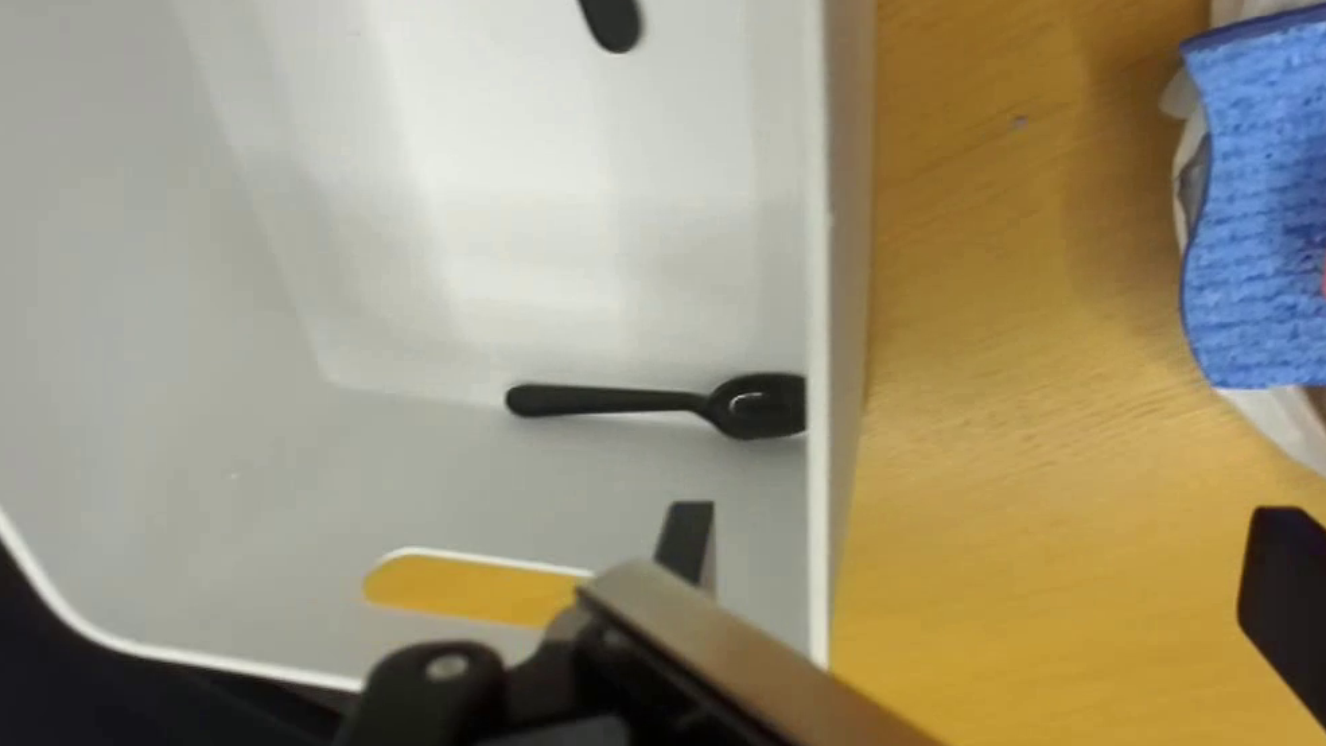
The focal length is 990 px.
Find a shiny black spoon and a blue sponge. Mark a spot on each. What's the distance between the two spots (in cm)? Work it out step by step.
Shiny black spoon: at (753, 408), depth: about 44.4 cm
Blue sponge: at (1297, 72), depth: about 28.3 cm
Gap across the image: about 19.0 cm
Depth gap = 44.4 - 28.3 = 16.1 cm
Distance = sqrt(gap across the image^2 + depth gap^2) = sqrt(19.0^2 + 16.1^2) = 24.9 cm
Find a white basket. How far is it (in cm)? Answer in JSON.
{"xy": [327, 206], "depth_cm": 42.9}
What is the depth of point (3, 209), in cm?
33.2
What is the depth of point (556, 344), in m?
0.453
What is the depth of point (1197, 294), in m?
0.325
